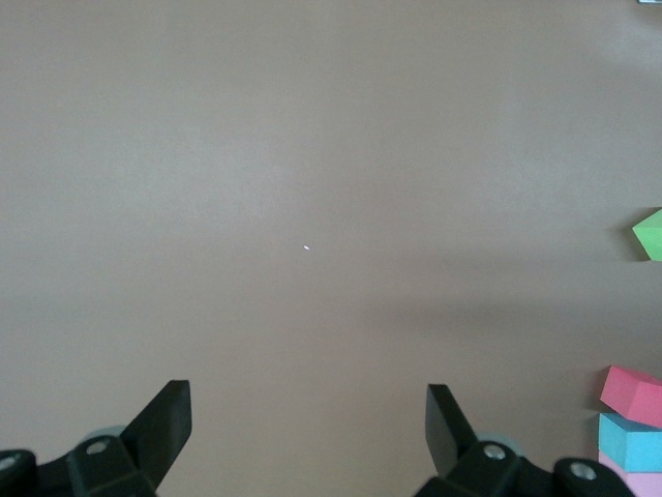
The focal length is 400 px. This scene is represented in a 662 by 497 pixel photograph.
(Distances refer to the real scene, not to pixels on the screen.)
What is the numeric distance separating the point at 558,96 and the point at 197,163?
547 millimetres

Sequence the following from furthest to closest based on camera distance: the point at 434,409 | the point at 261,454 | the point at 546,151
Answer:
the point at 261,454
the point at 546,151
the point at 434,409

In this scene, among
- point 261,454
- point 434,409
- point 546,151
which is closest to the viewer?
point 434,409

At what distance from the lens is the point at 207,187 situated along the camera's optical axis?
23.78 inches

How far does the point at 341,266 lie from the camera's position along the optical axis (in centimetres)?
61.3

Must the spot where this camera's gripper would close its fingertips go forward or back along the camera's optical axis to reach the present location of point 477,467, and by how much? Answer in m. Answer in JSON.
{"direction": "back", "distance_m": 0.065}

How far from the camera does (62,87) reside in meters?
0.592

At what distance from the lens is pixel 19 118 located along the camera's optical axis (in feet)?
1.955

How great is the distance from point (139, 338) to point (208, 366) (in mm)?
117

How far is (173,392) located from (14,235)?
648 millimetres

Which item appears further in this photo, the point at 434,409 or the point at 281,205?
the point at 281,205

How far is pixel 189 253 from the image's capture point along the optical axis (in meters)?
0.613

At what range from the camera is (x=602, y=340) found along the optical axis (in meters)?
0.622

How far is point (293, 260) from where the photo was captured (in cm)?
61.3

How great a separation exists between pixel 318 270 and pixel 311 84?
27.7cm

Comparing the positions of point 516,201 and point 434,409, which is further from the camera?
point 516,201

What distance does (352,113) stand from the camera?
59.3cm

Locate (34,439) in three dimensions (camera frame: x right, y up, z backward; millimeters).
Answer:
(-482, -300, -640)

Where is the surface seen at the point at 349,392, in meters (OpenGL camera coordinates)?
(0.023, -0.220, -0.631)

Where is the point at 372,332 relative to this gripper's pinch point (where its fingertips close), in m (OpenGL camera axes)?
(0.070, -0.061, -0.458)

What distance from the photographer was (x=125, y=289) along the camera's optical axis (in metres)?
0.618

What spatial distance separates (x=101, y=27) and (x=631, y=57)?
30.67 inches

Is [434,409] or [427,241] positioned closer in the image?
[434,409]

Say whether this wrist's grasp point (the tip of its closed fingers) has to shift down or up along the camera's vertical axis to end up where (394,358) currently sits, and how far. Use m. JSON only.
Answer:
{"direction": "down", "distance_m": 0.103}

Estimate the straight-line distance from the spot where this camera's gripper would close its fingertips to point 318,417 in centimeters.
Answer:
51.1

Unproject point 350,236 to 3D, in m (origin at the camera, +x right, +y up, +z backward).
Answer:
(0.024, 0.025, -0.609)

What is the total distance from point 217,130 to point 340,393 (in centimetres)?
44.5
